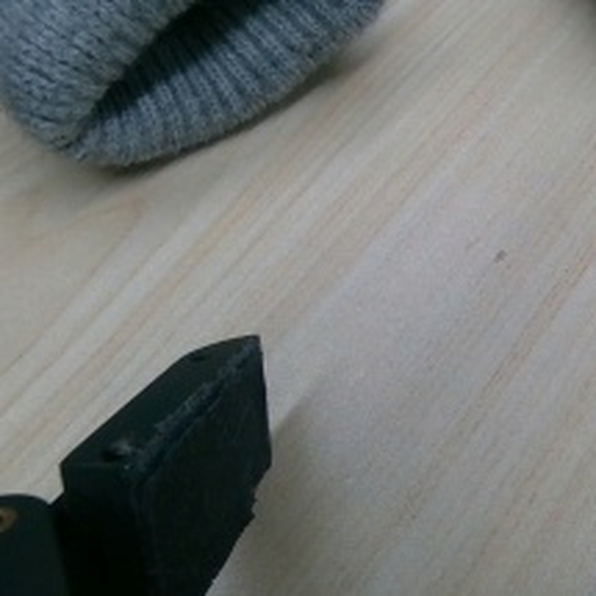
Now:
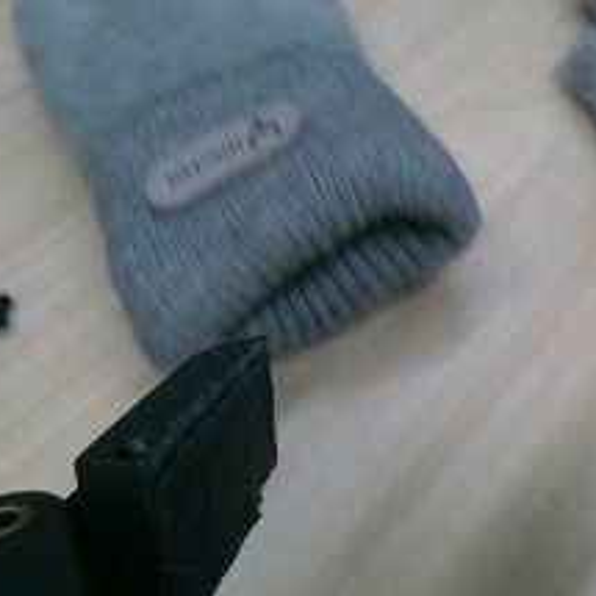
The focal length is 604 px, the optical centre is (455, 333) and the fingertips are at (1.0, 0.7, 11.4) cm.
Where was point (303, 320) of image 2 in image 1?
[205, 98]
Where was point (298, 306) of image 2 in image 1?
[196, 78]
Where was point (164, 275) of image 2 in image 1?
[20, 7]
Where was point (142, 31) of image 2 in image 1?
out of view
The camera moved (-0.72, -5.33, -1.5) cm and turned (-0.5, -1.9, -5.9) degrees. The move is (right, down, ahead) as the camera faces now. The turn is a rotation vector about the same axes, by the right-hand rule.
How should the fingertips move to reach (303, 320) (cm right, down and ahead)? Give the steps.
Same point in image 1: (205, 98)
Lens distortion: small
Corrected for the turn = (205, 98) rotated by (0.5, 1.9, 5.9) degrees = (253, 72)
Shift in y = 72 - 320 = -248 px
Pixels from centre = 72 - 333 = -261 px
Depth = (focal length * move down - pixels from centre * move ahead) / shift = (604 * (-5.33) - (-261) * (-1.5)) / (-248) = (-3219.32 - 391.5) / (-248) = -3610.82 / (-248) = 14.6 cm
Right of the camera = (x - centre x) * depth / focal length = (303 - 455) * 14.6 / 604 = -3.7 cm
Down from the camera = (y - centre y) * depth / focal length = (320 - 333) * 14.6 / 604 = -0.3 cm
Offset = (right, down, depth) - fingertips = (-3.7, -0.3, 14.6) - (1.0, 0.7, 11.4) = (-4.7, -1.0, 3.2) cm
Between the fingers? no
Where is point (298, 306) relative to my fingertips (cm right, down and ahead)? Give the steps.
Same point in image 1: (196, 78)
Lens distortion: small
Corrected for the turn = (196, 78) rotated by (0.5, 1.9, 5.9) degrees = (246, 51)
Shift in y = 51 - 306 = -255 px
Pixels from centre = 51 - 333 = -282 px
Depth = (focal length * move down - pixels from centre * move ahead) / shift = (604 * (-5.33) - (-282) * (-1.5)) / (-255) = (-3219.32 - 423) / (-255) = -3642.32 / (-255) = 14.3 cm
Right of the camera = (x - centre x) * depth / focal length = (298 - 455) * 14.3 / 604 = -3.7 cm
Down from the camera = (y - centre y) * depth / focal length = (306 - 333) * 14.3 / 604 = -0.6 cm
Offset = (right, down, depth) - fingertips = (-3.7, -0.6, 14.3) - (1.0, 0.7, 11.4) = (-4.7, -1.3, 2.9) cm
Between the fingers? no
